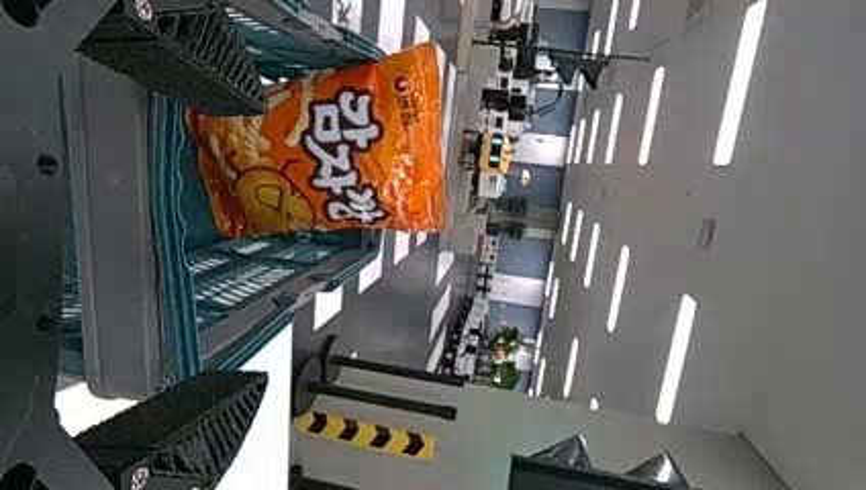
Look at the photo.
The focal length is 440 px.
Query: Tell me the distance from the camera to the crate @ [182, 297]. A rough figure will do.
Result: 19 cm
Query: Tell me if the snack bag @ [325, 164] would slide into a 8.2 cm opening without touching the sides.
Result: No
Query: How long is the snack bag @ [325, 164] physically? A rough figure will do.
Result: 23 cm
